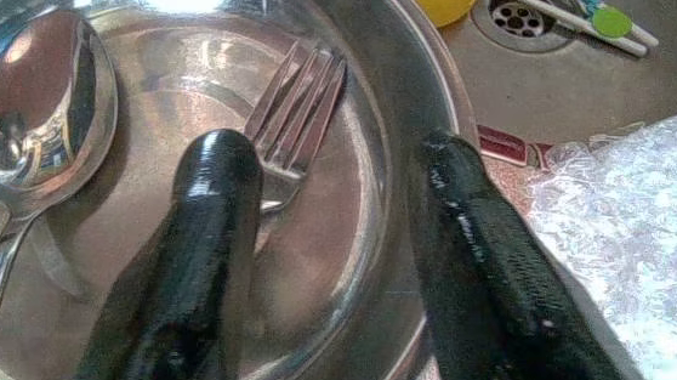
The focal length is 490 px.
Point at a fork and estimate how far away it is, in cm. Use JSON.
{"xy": [286, 124], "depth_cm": 15.2}
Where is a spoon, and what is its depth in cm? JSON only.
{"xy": [41, 130], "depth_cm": 14.2}
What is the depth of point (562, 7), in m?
0.380
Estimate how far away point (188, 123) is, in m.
0.161
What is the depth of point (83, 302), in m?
0.134
